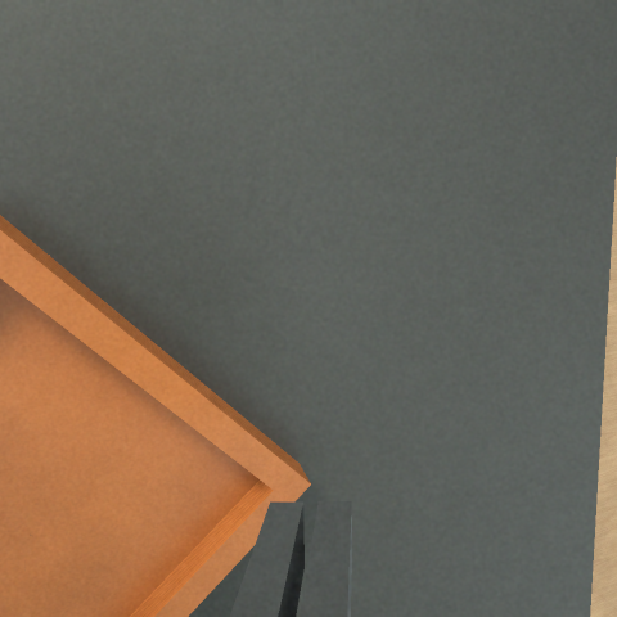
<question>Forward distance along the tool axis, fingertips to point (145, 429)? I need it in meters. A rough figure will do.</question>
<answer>0.04 m</answer>
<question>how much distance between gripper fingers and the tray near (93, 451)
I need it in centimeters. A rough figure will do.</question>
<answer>7 cm</answer>
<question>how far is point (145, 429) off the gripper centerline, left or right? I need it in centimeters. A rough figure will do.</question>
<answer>Left by 5 cm</answer>
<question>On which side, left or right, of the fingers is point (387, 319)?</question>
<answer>Right</answer>
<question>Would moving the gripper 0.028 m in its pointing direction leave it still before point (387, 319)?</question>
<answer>Yes</answer>
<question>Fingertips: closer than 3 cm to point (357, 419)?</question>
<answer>No</answer>
